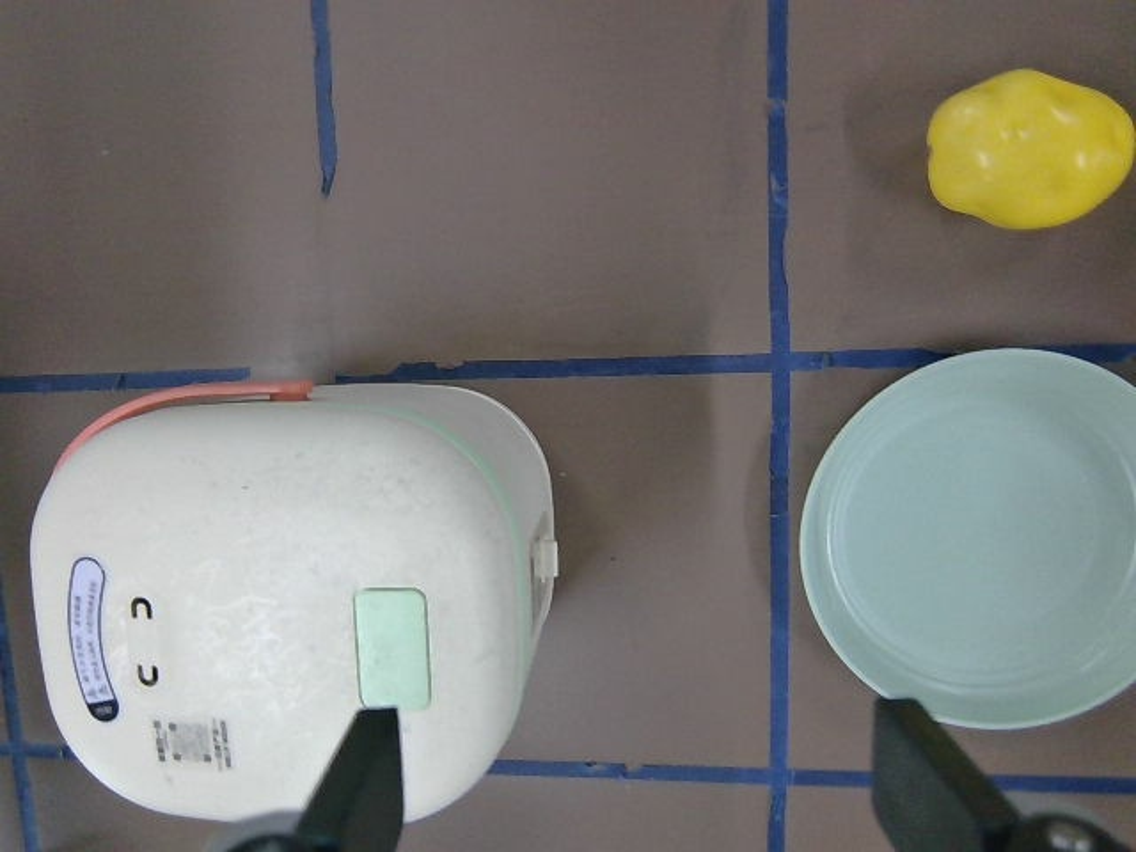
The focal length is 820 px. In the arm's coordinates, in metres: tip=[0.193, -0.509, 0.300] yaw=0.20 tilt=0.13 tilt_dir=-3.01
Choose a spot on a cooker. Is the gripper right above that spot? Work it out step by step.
Cooker: pixel (267, 586)
Where the gripper would land: (663, 484)
Offset right in the picture ≈ -0.137 m
Offset up in the picture ≈ -0.008 m
Picture right, in the arm's axes = (cos(yaw), sin(yaw)) = (cos(0.20), sin(0.20)) = (0.980, 0.199)
Picture up, in the arm's axes = (-sin(yaw), cos(yaw)) = (-0.199, 0.980)
Move = offset right · picture right + offset up · picture up = -0.137 · (0.980, 0.199) + (-0.008) · (-0.199, 0.980) = (-0.133, -0.035) m
Target = tip + move = (0.193, -0.509) + (-0.133, -0.035) = (0.060, -0.544) m
Length of the move = √((-0.133)² + (-0.035)²) = 0.138 m
Lined up (within 0.02 m)? 0.138 ≥ 0.02, so no
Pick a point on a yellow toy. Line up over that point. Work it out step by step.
Yellow toy: pixel (1030, 146)
Where the gripper would land: (663, 484)
Offset right in the picture ≈ 0.167 m
Offset up in the picture ≈ 0.165 m
Picture right, in the arm's axes = (cos(yaw), sin(yaw)) = (cos(0.20), sin(0.20)) = (0.980, 0.199)
Picture up, in the arm's axes = (-sin(yaw), cos(yaw)) = (-0.199, 0.980)
Move = offset right · picture right + offset up · picture up = 0.167 · (0.980, 0.199) + 0.165 · (-0.199, 0.980) = (0.131, 0.195) m
Target = tip + move = (0.193, -0.509) + (0.131, 0.195) = (0.324, -0.314) m
Length of the move = √(0.131² + 0.195²) = 0.235 m
Lined up before moving (within 0.02 m)? 0.235 ≥ 0.02, so no
